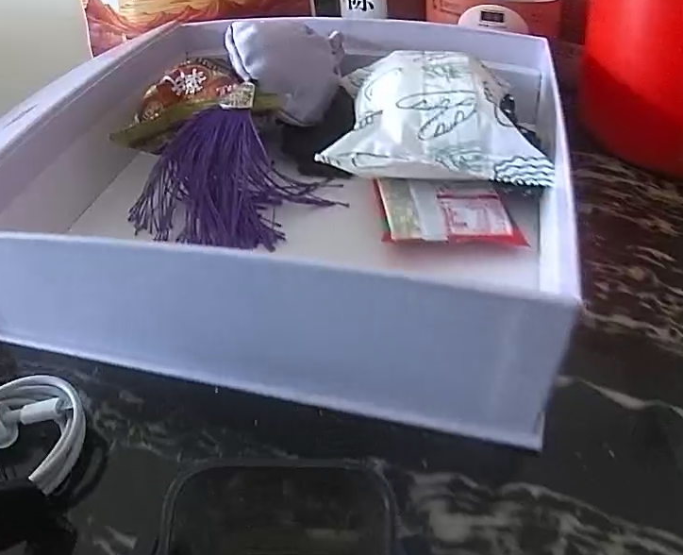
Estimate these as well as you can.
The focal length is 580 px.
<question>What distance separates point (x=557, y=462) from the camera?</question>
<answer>16.5 cm</answer>
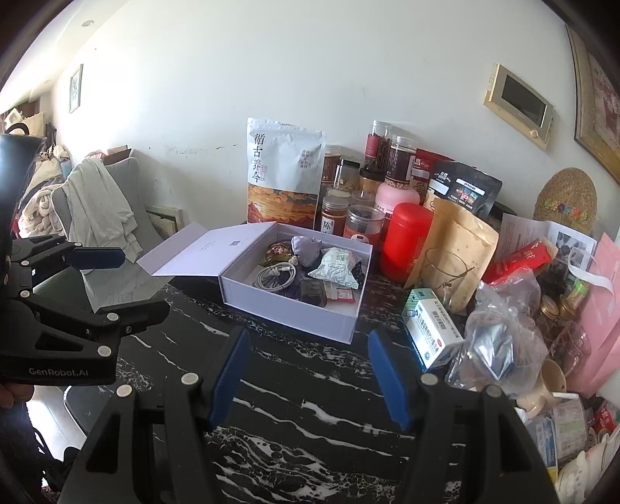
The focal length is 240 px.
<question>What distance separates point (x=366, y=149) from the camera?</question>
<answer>55.4 cm</answer>
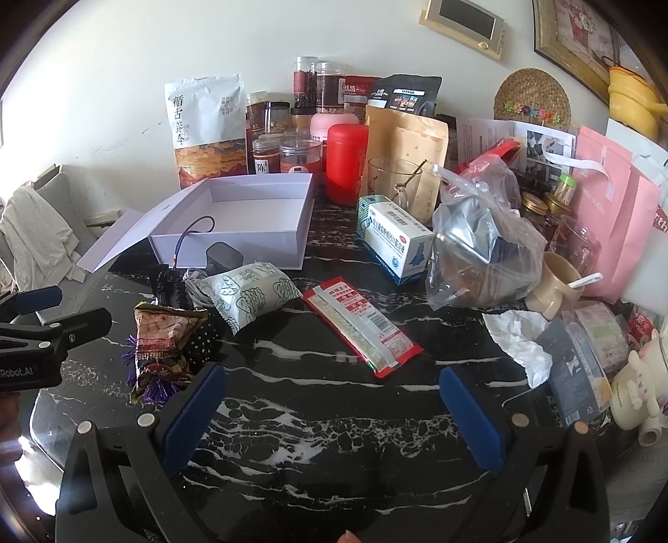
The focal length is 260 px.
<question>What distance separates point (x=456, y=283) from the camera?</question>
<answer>27.0 cm</answer>
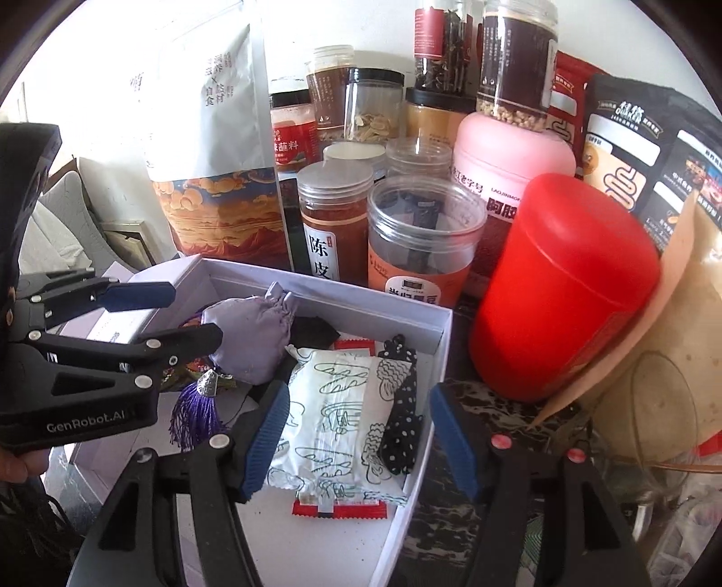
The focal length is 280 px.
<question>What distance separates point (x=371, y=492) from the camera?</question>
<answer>12.5 cm</answer>
